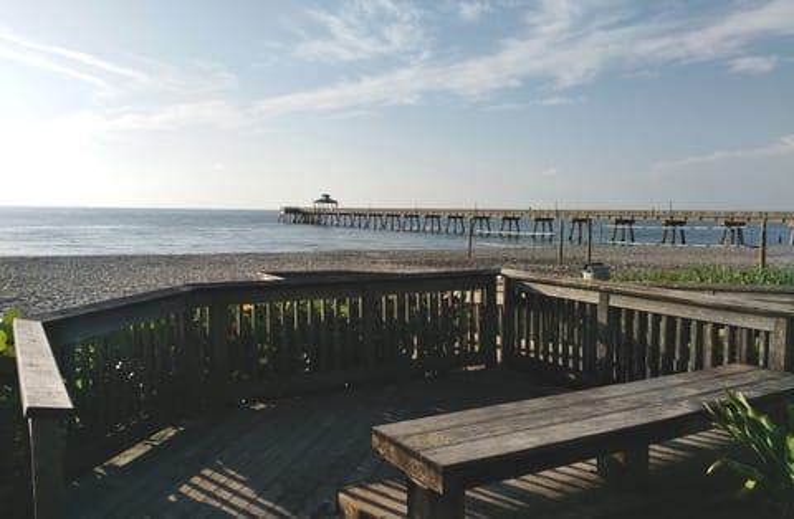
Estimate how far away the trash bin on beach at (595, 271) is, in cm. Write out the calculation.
Opposite edges: (581, 270), (610, 272)
Real size: about 38.9 cm
Apparent size = sqrt((610 - 581)^2 + (272 - 270)^2) = 29 px
Focal length: about 630 px
Distance from the camera = focal length * real size / apparent size = 630 * 38.9 / 29 = 845.1 cm
